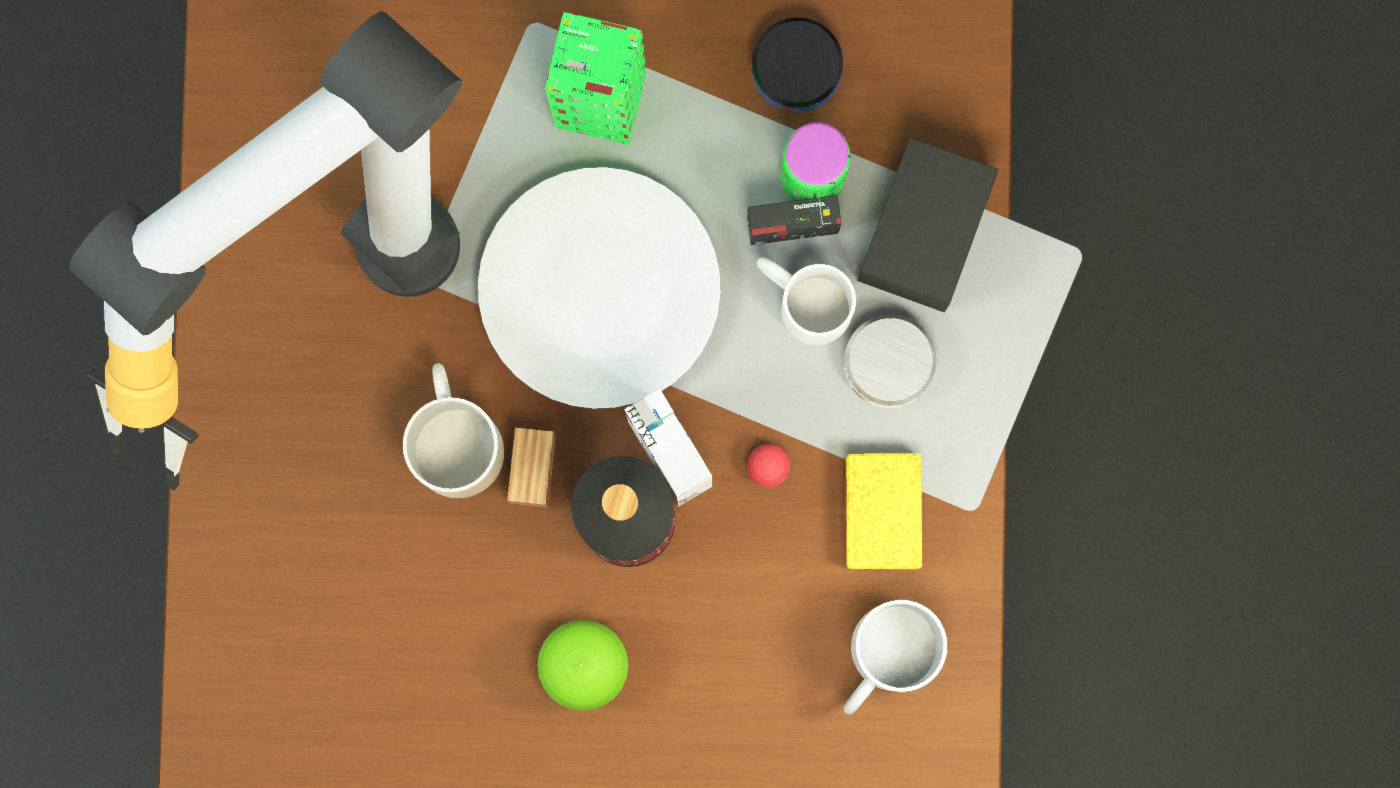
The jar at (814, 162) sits 3.1 metres from the camera.
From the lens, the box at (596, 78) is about 3.0 metres away.
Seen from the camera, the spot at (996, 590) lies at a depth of 3.2 metres.
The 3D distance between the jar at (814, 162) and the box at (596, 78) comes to 0.2 metres.
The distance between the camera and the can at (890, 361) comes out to 3.2 metres.
